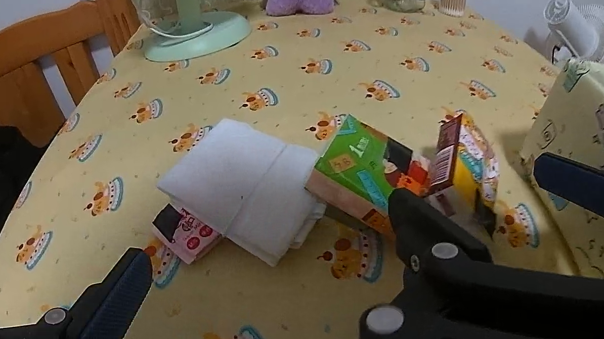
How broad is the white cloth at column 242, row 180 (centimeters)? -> 8.6cm
